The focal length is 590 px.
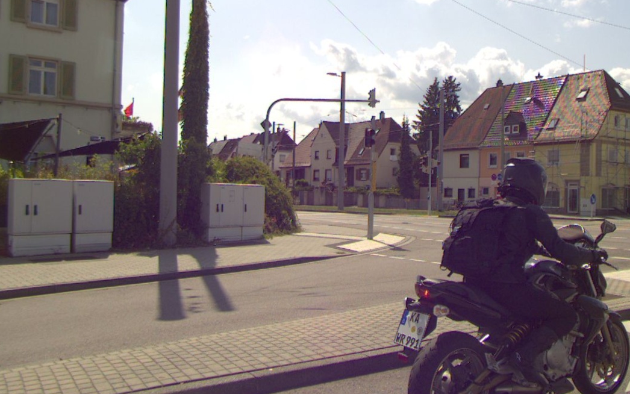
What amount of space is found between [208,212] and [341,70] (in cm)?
2489

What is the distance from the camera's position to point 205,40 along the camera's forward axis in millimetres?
16720

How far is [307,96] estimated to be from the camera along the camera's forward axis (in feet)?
90.7

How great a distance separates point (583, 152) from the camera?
49982 mm

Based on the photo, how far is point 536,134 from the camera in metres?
52.3

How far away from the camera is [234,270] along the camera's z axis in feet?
34.8

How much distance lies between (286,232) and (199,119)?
3.91 meters

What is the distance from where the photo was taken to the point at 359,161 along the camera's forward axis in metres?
75.8

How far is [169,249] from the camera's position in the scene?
12833 mm

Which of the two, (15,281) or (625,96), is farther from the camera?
(625,96)

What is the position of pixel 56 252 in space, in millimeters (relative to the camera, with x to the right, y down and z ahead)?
(-5190, 1058, 12011)

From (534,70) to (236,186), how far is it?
5200cm

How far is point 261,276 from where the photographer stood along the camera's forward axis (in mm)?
9804

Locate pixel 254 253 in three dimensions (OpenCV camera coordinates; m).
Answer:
(-1.25, 1.10, 12.22)

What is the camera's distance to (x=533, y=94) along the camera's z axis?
5797 centimetres

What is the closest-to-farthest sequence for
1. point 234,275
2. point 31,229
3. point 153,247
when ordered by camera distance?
point 234,275
point 31,229
point 153,247

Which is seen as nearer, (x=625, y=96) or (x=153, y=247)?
(x=153, y=247)

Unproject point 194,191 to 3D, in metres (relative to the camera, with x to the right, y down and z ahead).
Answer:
(-3.29, -0.15, 16.15)

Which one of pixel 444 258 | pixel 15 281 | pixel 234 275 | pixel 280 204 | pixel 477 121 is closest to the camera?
pixel 444 258

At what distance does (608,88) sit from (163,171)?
161 feet

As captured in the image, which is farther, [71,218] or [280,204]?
[280,204]

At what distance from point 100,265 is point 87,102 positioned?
62.2 feet

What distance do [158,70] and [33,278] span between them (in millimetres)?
6248
